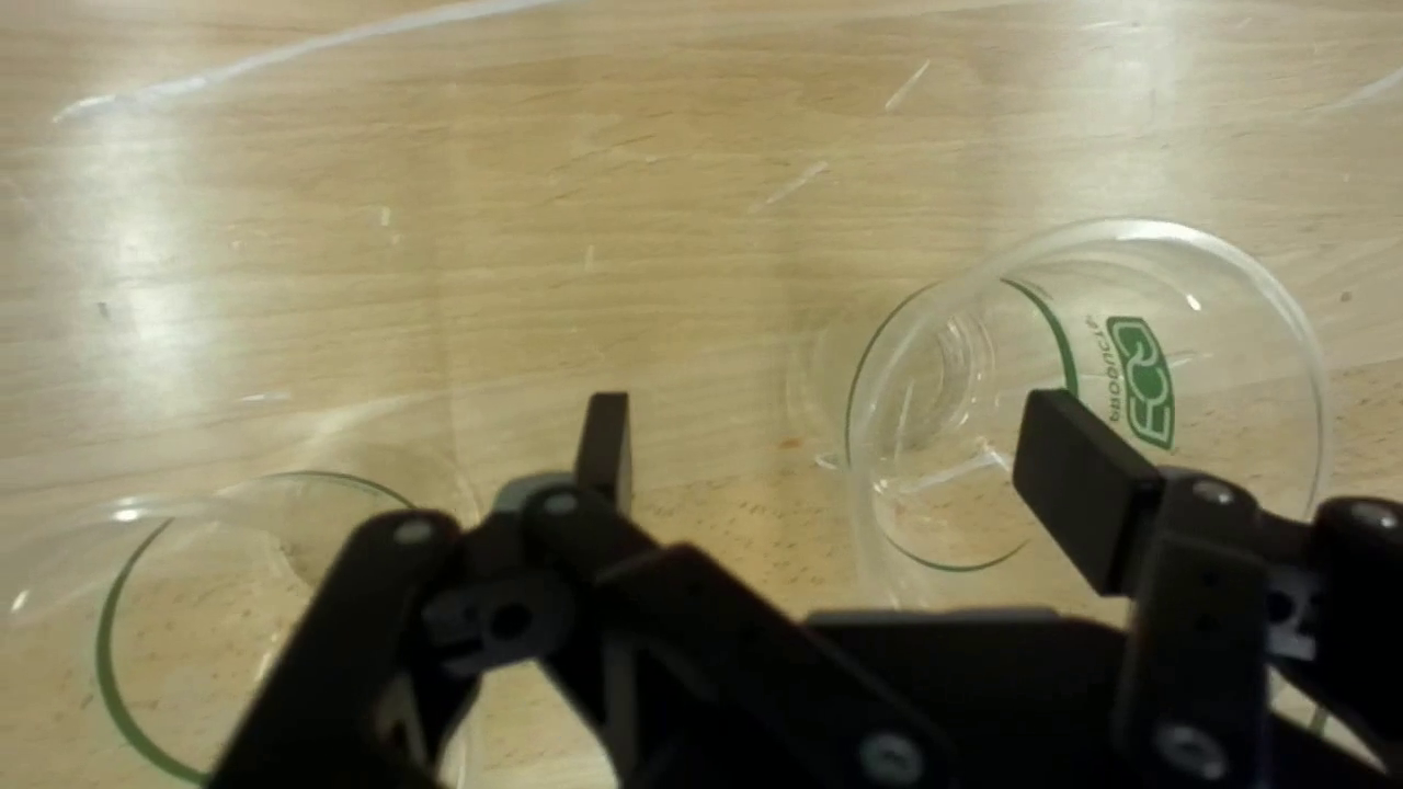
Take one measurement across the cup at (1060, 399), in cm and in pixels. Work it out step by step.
Actual size ≈ 16.7 cm
Edges: (837, 451), (1316, 340)
Size in pixels = √((1316 − 837)² + (451 − 340)²) = 492 px
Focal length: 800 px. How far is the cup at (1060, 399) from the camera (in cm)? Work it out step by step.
Distance = focal length × actual size ÷ size in pixels = 800 × 16.7 ÷ 492 = 27.2 cm
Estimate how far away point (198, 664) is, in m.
0.243
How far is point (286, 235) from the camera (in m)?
0.220
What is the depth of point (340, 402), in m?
0.232
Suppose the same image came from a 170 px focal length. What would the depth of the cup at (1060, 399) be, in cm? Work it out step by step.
Distance = focal length × actual size ÷ size in pixels = 170 × 16.7 ÷ 492 = 5.8 cm
